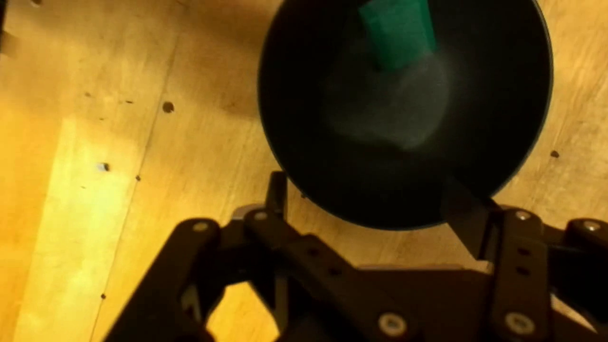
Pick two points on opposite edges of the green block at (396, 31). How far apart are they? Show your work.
True size ≈ 4.7 cm
Endpoints: (368, 37), (432, 25)
Size in pixels = sqrt((432 - 368)^2 + (37 - 25)^2) = 65 px
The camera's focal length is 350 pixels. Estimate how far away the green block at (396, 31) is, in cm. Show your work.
Distance = focal length * true size / size in pixels = 350 * 4.7 / 65 = 25.3 cm
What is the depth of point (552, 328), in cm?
7.5
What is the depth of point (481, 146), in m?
0.248
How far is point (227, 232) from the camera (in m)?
0.118
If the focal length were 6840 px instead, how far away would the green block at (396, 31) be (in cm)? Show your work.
Distance = focal length * true size / size in pixels = 6840 * 4.7 / 65 = 494.6 cm
